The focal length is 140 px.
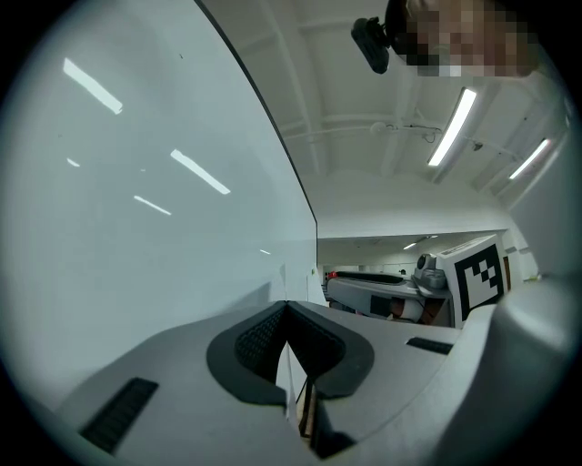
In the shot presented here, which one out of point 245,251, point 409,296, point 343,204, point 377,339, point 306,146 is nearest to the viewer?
point 377,339

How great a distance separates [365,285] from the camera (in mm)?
135

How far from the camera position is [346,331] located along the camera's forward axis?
2.38 inches

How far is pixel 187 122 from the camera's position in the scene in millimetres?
88

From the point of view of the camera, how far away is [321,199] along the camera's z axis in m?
3.117

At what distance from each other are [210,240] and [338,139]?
2875mm

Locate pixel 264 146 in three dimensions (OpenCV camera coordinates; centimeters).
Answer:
(-5.0, -16.5, 23.6)

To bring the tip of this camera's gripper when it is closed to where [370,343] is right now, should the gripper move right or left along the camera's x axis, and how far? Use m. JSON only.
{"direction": "right", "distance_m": 0.029}

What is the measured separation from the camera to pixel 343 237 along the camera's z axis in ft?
9.081

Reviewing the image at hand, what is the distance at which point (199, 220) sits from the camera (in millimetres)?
110

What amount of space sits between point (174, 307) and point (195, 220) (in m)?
0.072

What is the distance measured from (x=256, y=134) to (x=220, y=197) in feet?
0.521

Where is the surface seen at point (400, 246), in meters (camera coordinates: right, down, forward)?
(5.308, 0.642, 5.575)

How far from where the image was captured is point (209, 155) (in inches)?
4.66

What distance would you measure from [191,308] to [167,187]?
0.099 meters

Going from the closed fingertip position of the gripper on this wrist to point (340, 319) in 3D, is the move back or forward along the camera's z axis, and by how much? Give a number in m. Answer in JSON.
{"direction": "back", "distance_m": 0.038}

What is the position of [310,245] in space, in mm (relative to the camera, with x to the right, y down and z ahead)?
(93, 58, 633)

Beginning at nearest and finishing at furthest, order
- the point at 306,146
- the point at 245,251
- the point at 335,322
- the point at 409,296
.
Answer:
the point at 335,322
the point at 409,296
the point at 245,251
the point at 306,146

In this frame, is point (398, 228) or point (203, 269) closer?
point (203, 269)

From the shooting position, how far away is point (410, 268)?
17.450ft

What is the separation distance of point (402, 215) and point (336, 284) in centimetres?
337.3

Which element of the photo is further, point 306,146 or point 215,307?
point 306,146

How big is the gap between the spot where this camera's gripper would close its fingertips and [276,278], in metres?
0.154

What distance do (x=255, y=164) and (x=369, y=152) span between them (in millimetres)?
3061

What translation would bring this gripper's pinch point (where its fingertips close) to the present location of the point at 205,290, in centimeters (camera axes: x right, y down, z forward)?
(-8.6, -0.1, -0.2)

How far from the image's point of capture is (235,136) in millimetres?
156

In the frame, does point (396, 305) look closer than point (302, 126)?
Yes
